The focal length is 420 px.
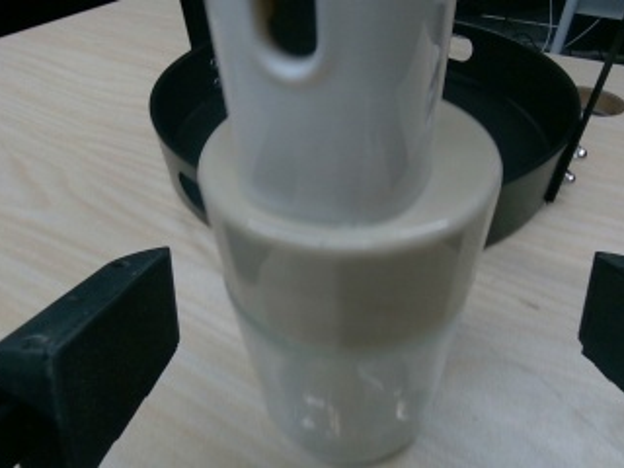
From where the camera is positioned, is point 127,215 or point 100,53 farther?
point 100,53

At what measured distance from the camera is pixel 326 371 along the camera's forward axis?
98mm

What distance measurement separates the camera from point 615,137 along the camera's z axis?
27.0 cm

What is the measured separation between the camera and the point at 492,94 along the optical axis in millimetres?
314

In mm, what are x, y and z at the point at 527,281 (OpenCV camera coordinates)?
(99, 22, 188)

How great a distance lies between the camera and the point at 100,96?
34.4 centimetres

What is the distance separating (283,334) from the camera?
9.2cm

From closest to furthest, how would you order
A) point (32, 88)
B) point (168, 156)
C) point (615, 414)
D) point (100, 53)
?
point (615, 414), point (168, 156), point (32, 88), point (100, 53)

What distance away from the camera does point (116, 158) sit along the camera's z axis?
27.8 cm

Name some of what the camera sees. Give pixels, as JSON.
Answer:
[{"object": "bottle", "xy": [350, 283]}]

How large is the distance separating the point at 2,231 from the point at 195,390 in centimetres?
15.3

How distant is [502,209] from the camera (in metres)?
0.190

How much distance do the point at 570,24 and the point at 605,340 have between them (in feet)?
6.371

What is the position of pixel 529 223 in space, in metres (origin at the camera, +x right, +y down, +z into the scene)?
(0.115, -0.006, 0.216)

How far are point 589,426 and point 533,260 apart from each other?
7.9cm

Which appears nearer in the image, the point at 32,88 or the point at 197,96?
the point at 197,96

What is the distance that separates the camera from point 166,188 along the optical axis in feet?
0.829
